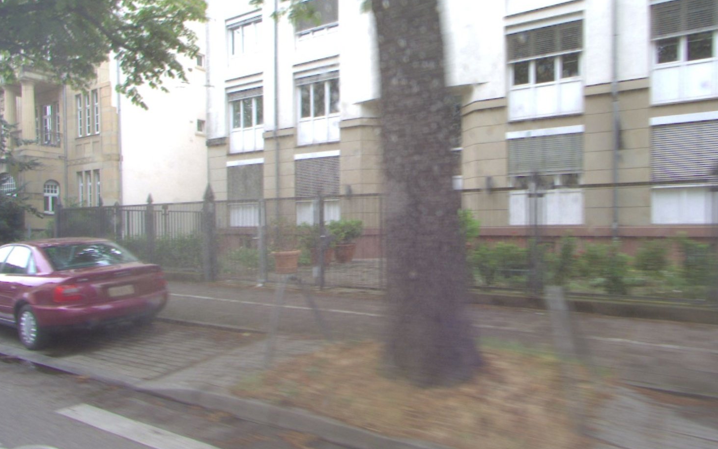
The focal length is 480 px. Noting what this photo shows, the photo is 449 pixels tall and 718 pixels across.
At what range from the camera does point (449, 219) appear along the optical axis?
3.93 metres

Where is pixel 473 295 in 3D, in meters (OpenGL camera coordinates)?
(1.00, -0.59, -4.13)

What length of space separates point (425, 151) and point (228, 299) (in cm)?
676

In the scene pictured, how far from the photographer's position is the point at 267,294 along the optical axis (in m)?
10.0

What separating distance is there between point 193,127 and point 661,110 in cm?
2515

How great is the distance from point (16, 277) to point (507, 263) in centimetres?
752

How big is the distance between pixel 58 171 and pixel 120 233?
16.5 metres

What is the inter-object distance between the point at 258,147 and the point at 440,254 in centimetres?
1710

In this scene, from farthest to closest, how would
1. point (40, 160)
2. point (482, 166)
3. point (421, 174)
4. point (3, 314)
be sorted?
1. point (40, 160)
2. point (482, 166)
3. point (3, 314)
4. point (421, 174)

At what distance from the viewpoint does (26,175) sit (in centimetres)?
2677

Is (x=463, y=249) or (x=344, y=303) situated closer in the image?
(x=463, y=249)

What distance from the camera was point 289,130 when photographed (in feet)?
61.3

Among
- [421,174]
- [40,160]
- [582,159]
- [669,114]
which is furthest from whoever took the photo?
[40,160]

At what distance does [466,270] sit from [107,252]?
6.12 m

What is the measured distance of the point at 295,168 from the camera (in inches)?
734

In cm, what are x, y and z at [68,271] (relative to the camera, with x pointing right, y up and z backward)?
(-385, -60, -676)

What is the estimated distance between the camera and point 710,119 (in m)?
11.0

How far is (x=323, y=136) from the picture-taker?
18.1 m

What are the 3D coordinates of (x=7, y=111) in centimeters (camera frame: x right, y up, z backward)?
(-1913, 591, -2812)

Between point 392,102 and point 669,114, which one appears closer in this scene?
point 392,102

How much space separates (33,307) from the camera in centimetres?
673

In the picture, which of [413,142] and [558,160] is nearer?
[413,142]

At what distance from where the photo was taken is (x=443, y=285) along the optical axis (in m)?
3.87
